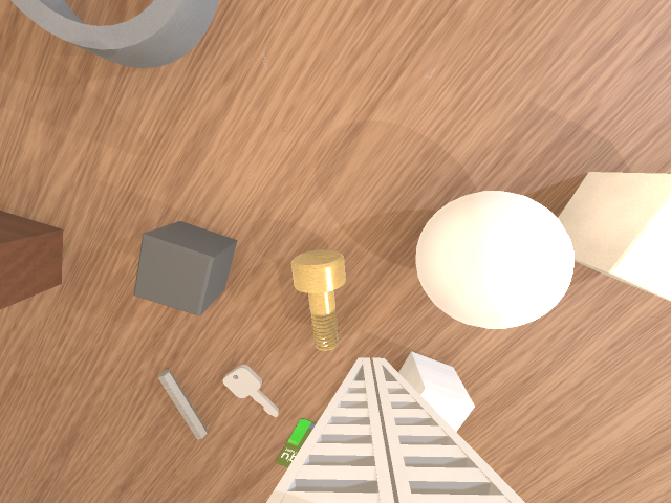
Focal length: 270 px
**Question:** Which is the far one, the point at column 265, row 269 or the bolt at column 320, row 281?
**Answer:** The point at column 265, row 269

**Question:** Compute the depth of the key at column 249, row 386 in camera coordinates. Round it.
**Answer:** 0.20 metres

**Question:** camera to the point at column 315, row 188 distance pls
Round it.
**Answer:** 0.16 metres

